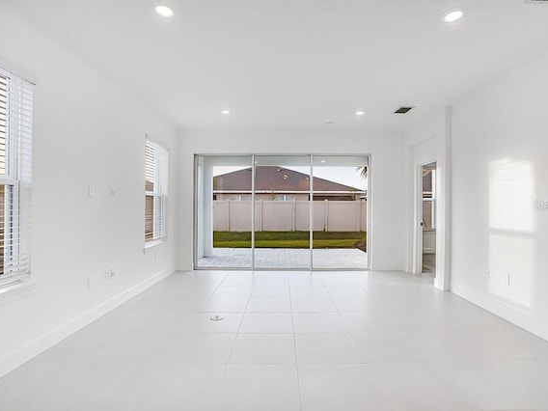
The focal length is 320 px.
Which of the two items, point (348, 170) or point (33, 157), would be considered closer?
point (33, 157)

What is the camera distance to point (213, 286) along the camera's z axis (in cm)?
498

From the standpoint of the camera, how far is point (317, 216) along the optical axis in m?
6.44

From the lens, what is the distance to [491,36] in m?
2.64

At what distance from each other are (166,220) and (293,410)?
4410mm

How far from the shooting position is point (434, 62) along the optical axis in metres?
3.15

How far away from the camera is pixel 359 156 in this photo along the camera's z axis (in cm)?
628

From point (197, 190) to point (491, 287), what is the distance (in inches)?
196

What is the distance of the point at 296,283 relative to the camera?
16.9ft

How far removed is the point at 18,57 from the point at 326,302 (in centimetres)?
393

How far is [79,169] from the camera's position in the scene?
3.24 metres

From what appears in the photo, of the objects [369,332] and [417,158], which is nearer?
[369,332]

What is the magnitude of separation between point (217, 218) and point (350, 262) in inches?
117

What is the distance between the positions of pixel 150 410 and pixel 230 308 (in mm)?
1966

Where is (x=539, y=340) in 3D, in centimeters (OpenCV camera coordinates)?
(249, 126, 290)

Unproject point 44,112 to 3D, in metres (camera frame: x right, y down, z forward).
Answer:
(-1.98, -0.81, 2.80)

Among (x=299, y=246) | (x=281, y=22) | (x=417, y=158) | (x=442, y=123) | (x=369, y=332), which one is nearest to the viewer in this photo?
(x=281, y=22)

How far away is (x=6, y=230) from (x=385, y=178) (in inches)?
221

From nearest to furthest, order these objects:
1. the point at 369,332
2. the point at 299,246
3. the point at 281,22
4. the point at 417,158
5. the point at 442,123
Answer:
the point at 281,22 < the point at 369,332 < the point at 442,123 < the point at 417,158 < the point at 299,246

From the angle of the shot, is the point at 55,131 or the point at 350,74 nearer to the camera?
the point at 55,131

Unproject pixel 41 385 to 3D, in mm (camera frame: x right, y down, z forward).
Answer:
(-1588, 1228, 2212)

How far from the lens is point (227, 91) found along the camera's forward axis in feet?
13.2

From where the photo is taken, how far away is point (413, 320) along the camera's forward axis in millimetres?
3410
